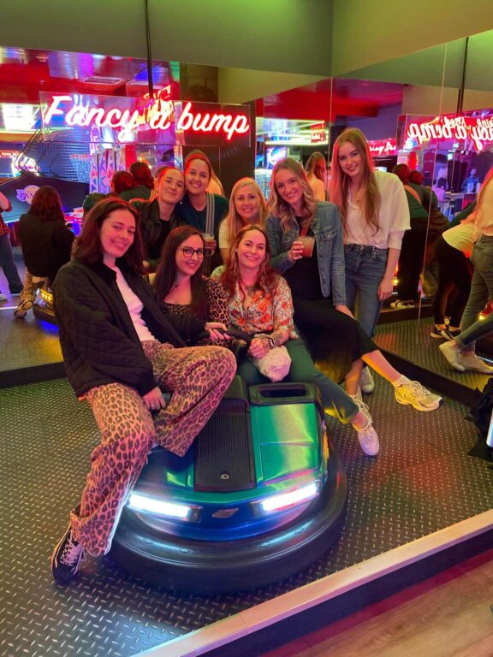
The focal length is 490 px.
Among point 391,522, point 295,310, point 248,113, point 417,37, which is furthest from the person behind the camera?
point 248,113

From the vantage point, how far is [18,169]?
4438 millimetres

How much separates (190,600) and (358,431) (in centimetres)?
112

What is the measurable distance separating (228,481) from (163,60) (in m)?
3.37

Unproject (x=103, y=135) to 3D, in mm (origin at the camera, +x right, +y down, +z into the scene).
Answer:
(-1061, -1428, 3607)

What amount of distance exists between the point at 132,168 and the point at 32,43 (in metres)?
1.05

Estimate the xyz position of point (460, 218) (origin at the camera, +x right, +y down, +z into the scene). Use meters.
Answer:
(1.60, -0.82, 3.63)

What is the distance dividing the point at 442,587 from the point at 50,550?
1.44 meters

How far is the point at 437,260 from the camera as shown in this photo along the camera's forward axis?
3744mm

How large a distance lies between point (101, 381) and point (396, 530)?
1261 millimetres

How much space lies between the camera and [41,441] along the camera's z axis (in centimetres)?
259

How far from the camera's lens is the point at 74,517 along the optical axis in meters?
1.55

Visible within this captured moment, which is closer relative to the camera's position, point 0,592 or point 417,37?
point 0,592

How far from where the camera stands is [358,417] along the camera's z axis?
2271 mm

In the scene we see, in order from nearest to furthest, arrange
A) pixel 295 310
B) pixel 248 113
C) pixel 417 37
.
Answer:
pixel 295 310 < pixel 417 37 < pixel 248 113

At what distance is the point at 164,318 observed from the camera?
2.00 metres

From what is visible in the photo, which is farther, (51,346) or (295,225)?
(51,346)

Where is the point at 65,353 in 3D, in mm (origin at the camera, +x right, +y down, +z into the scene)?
(-645, 90, 1736)

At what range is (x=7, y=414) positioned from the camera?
9.59 ft

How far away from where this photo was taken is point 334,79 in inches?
170

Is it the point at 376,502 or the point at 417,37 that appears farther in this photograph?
the point at 417,37

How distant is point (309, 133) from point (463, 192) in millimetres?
1849

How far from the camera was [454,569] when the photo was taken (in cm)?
183
